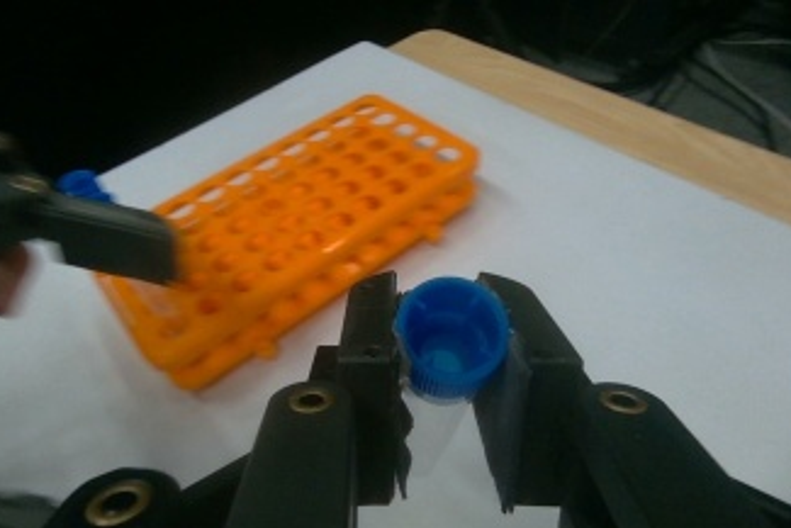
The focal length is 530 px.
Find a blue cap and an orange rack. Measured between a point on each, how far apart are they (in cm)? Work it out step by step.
Blue cap: pixel (451, 319), depth ~ 8.8 cm
Orange rack: pixel (293, 225), depth ~ 33.6 cm
Offset in the image plane ~ 8.3 cm
Depth offset = 33.6 - 8.8 = 24.8 cm
Total distance = sqrt(offset in the image plane**2 + depth offset**2) = sqrt(8.3**2 + 24.8**2) = 26.2 cm
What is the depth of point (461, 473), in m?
0.26
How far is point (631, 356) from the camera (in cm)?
29.4
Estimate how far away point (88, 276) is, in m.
0.39
